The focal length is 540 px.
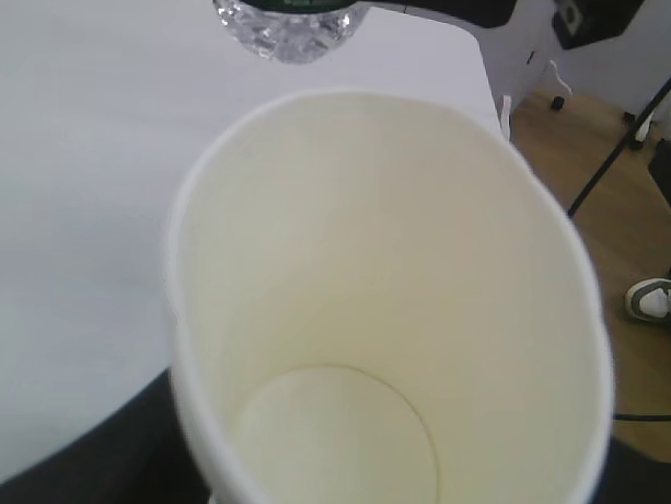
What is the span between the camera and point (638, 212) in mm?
1648

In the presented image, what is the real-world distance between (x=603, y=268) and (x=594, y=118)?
76.0 centimetres

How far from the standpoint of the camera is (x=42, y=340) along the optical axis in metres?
0.196

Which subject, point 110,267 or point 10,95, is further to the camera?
point 10,95

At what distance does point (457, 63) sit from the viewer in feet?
1.461

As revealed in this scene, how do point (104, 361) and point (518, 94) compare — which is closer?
point (104, 361)

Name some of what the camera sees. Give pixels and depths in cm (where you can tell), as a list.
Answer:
- wooden floor (562, 176): 162.5 cm
- cup (386, 298)
- shoe (655, 300): 131.3 cm

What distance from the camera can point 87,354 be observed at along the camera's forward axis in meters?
0.196

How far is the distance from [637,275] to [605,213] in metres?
0.246

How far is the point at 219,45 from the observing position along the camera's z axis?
0.385 meters

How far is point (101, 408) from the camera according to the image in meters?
0.183

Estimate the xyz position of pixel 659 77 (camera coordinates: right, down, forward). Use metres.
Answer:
(1.111, -0.600, 1.854)

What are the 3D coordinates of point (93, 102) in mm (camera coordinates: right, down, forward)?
(-138, -85, 305)

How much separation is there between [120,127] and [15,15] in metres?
0.141

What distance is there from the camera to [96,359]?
0.195 meters

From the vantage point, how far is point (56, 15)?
0.365m

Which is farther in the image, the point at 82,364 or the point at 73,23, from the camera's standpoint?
the point at 73,23

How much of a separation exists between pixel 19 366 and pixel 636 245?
1648 mm
